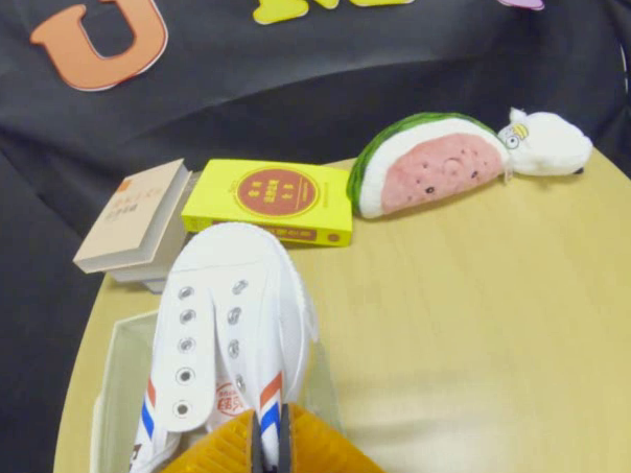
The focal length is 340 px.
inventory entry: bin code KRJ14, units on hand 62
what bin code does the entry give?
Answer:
the bin code is KRJ14.
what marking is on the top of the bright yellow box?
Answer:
a dark red oval with writing in it
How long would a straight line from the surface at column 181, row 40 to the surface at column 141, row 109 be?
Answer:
20.6 cm.
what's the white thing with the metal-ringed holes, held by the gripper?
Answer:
a white shoe
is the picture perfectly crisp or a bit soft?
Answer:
it's a bit soft, with fine details and small print looking blurry.
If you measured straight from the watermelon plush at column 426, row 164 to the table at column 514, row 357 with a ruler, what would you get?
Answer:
33.4 cm.
